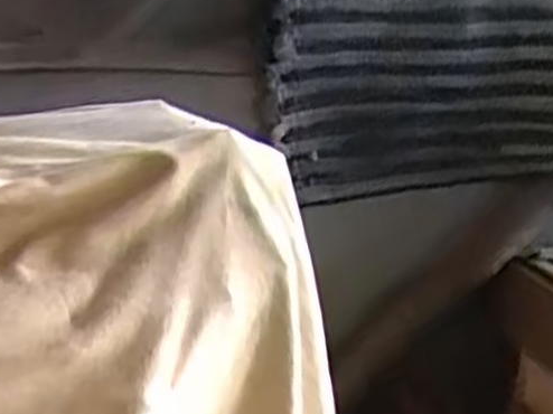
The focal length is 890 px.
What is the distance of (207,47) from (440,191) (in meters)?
0.298

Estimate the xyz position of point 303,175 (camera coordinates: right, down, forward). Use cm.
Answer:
(2.9, -3.4, 93.7)

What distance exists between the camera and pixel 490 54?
977mm

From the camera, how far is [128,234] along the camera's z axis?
49.6cm

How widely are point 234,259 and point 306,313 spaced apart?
7.5 cm

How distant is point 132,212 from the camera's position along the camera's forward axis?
50.4 cm

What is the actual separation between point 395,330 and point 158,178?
550mm

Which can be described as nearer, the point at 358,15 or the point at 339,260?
the point at 358,15

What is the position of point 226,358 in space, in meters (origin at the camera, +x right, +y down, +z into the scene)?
(-0.029, 0.088, 0.514)

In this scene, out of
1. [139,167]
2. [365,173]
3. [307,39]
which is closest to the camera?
[139,167]

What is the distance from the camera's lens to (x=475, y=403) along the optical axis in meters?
1.006

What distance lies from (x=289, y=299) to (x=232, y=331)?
1.84 inches

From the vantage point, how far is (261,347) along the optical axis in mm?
531

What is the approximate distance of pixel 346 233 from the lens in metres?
0.977

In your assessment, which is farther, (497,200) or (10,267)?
(497,200)

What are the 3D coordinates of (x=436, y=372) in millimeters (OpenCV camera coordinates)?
(182, 189, 1009)

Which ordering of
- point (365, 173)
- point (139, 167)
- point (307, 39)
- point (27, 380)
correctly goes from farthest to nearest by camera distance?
1. point (365, 173)
2. point (307, 39)
3. point (139, 167)
4. point (27, 380)

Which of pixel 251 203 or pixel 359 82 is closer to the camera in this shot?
pixel 251 203

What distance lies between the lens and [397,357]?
1007 mm

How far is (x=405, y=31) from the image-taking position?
3.034 ft

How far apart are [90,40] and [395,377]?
0.500 metres

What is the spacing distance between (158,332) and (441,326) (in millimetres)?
578

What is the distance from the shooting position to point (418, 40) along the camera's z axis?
93.8 cm
